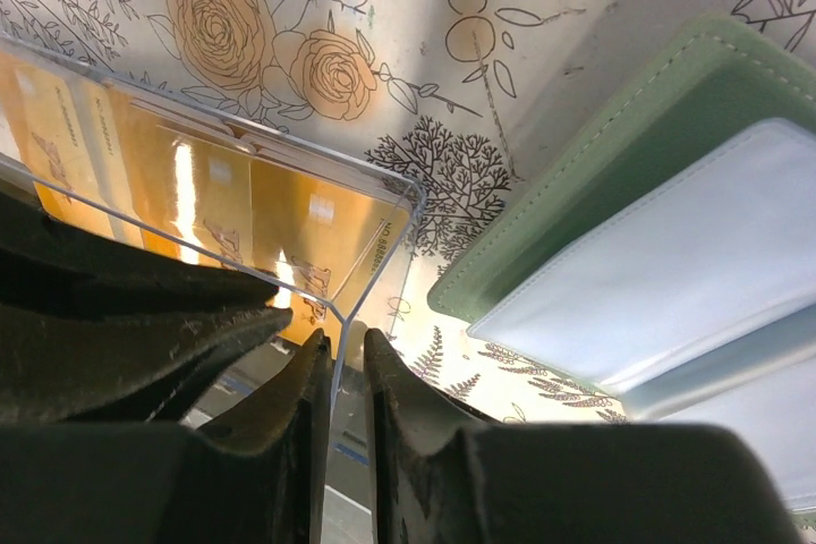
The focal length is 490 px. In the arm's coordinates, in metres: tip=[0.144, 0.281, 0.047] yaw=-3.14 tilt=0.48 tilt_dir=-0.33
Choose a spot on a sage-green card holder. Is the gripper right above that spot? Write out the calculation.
Sage-green card holder: at (724, 82)
Spot straight below the gripper: (401, 255)
Gap right in the image ≈ 0.068 m
Gap up in the image ≈ 0.079 m
Image right, in the arm's axes = (cos(yaw), sin(yaw)) = (cos(-3.14), sin(-3.14)) = (-1.000, -0.002)
Image up, in the arm's axes = (-sin(yaw), cos(yaw)) = (0.002, -1.000)
Move = gap right × image right + gap up × image up = 0.068 × (-1.000, -0.002) + 0.079 × (0.002, -1.000) = (-0.068, -0.079) m
Target = tip + move = (0.144, 0.281) + (-0.068, -0.079) = (0.076, 0.202) m
Length of the move = √((-0.068)² + (-0.079)²) = 0.104 m
Lined up (within 0.02 m)? 0.104 ≥ 0.02, so no
